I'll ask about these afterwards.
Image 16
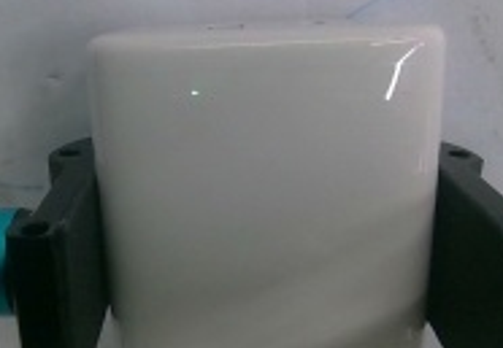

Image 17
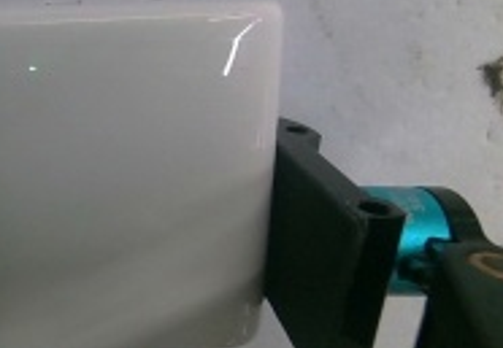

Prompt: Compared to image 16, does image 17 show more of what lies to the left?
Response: no

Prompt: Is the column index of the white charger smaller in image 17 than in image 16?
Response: yes

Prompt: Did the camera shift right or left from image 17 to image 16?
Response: left

